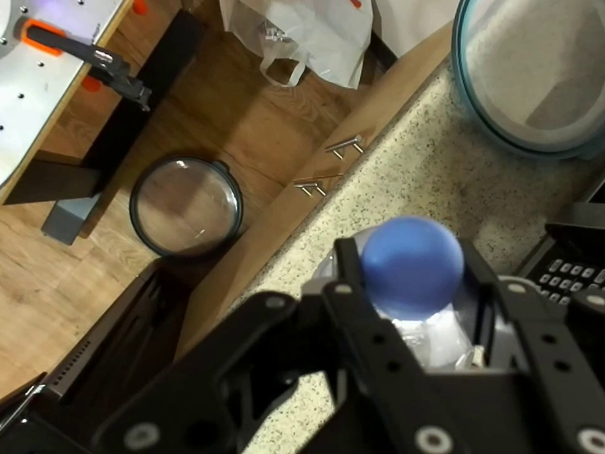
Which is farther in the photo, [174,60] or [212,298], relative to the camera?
[174,60]

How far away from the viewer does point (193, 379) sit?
0.093m

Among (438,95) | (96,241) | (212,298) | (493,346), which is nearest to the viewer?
(493,346)

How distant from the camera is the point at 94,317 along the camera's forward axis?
1.289m

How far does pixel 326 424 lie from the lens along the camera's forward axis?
0.277ft

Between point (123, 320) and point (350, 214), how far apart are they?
0.456 metres

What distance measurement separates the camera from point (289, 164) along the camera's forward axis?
1.342m

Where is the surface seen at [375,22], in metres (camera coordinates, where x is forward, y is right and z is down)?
(1.191, 0.191, -0.530)

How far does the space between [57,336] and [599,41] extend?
1.362 metres

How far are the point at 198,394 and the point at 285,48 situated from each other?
120.0 cm

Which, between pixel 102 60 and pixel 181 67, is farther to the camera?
pixel 181 67

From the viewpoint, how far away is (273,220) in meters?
1.017

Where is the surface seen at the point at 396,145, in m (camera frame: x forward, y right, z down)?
(0.526, 0.108, -0.093)

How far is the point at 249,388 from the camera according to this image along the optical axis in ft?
0.364

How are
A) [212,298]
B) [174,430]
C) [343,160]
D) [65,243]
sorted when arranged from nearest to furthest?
[174,430] < [343,160] < [212,298] < [65,243]

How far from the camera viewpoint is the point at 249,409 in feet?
0.358

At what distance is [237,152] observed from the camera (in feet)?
4.305

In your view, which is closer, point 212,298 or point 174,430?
point 174,430

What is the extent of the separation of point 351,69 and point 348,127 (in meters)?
0.150

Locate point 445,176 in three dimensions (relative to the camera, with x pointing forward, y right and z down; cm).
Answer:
(54.0, 17.0, -6.0)

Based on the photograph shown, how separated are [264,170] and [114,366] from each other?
809 mm

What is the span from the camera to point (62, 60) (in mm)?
510

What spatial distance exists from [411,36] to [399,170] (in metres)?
0.772
